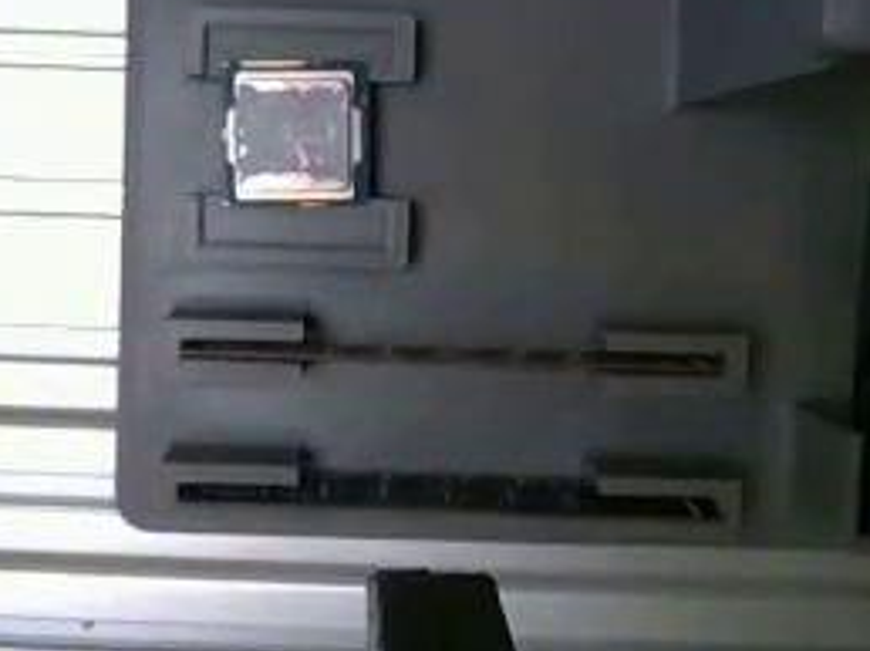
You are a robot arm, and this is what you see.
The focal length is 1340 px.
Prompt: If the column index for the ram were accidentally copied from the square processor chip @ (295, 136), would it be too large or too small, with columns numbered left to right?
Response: too small

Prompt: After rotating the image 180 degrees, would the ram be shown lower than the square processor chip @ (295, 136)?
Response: no

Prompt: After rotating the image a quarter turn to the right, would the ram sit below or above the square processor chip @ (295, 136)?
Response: below

